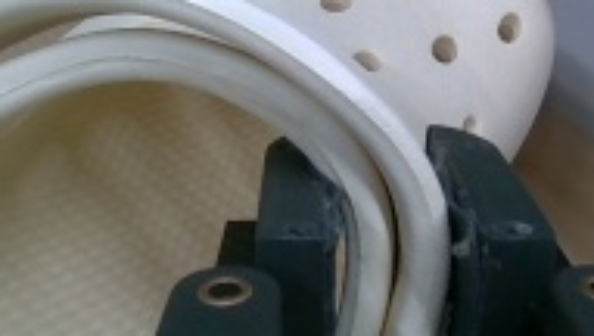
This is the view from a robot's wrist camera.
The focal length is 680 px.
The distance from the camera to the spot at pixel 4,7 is 89 mm.
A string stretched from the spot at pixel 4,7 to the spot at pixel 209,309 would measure 50 mm.
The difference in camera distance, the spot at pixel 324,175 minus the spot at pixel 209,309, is 23 mm.
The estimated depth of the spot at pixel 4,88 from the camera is 93 mm.
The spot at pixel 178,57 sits 91 mm from the camera.
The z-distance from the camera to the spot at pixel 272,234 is 79 mm.
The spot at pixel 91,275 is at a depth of 165 mm.
